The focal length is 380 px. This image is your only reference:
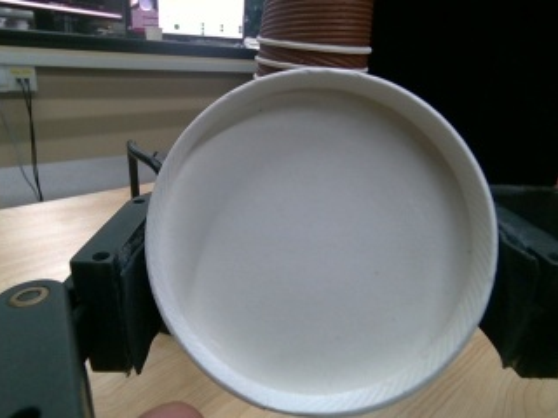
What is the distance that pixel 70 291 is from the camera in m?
0.07

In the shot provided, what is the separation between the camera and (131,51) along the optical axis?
1.08 metres

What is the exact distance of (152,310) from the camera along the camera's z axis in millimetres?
86

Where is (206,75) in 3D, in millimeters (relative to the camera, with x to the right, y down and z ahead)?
(-326, -599, 1689)

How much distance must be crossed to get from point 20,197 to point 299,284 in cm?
169.8

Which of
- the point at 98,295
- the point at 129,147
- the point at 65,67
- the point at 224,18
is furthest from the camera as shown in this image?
the point at 224,18

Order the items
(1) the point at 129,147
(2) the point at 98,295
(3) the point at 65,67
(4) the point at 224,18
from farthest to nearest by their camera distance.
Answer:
(4) the point at 224,18
(3) the point at 65,67
(1) the point at 129,147
(2) the point at 98,295

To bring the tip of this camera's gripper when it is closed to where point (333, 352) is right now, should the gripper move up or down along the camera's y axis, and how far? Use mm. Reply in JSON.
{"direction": "down", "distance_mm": 28}

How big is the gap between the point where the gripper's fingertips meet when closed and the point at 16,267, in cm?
31.8

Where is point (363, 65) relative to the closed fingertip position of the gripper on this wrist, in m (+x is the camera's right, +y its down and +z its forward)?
(0.056, -0.108, 0.169)

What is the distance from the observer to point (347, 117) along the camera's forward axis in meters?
0.08

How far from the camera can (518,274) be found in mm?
76

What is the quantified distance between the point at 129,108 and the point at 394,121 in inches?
63.39

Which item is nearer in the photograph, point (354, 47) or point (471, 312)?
point (471, 312)

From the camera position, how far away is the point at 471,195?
7.9 centimetres

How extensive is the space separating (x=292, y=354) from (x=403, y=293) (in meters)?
0.03

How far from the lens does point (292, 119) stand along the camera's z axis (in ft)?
0.27

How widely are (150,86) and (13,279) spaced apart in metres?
1.38

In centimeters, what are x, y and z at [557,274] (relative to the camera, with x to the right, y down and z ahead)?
(5.0, 1.2, 6.9)

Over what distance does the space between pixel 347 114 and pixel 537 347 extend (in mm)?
61

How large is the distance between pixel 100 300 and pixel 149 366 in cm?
20.3

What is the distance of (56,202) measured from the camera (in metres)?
0.43

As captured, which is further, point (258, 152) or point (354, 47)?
point (354, 47)

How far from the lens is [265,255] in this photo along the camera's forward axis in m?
0.08

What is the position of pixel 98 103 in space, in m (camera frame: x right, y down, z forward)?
(-0.691, -0.404, 1.423)

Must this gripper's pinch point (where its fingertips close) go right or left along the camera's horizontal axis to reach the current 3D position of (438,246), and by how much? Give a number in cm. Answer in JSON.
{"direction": "right", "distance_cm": 2.7}

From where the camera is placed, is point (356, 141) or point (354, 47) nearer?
point (356, 141)
